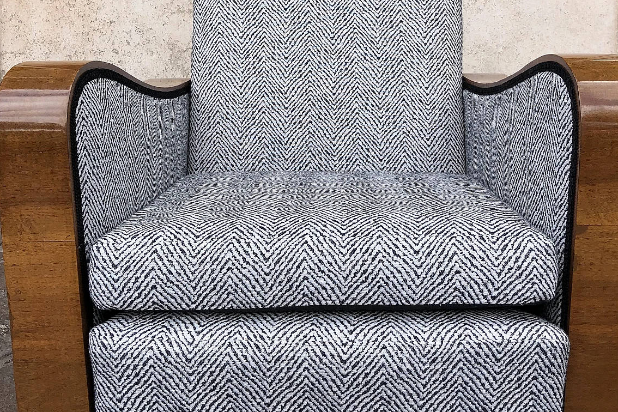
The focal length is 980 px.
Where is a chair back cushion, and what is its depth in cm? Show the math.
Position in the image: (327, 55)
Edges: (193, 59), (461, 49)
Size in the image = sqrt((461 - 193)**2 + (59 - 49)**2) = 268 px
Physical size ~ 45.8 cm
Depth = focal length * physical size / size in the image = 980 * 45.8 / 268 = 167.5 cm
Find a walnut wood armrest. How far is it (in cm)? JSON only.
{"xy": [603, 272], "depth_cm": 112.8}
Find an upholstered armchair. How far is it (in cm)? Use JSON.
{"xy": [326, 254], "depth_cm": 112.4}
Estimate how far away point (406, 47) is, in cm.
166.8
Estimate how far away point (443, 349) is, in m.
1.13
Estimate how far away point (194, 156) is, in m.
1.67
